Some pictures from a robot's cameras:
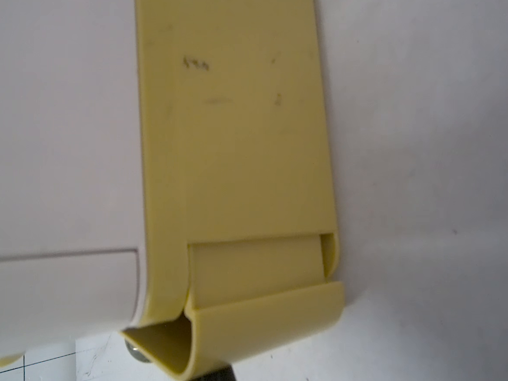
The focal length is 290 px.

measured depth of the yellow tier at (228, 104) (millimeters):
84
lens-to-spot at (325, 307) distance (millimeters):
96
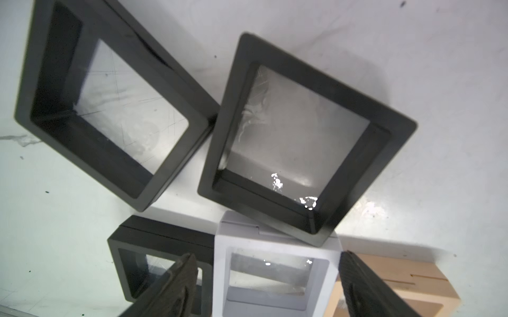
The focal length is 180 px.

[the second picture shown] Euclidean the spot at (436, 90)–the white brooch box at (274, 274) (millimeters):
131
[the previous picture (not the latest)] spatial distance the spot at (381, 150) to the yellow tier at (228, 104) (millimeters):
51
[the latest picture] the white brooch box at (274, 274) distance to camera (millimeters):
126
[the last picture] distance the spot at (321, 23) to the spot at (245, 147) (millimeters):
57
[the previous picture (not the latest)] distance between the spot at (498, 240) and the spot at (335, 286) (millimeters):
42
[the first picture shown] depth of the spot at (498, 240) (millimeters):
79
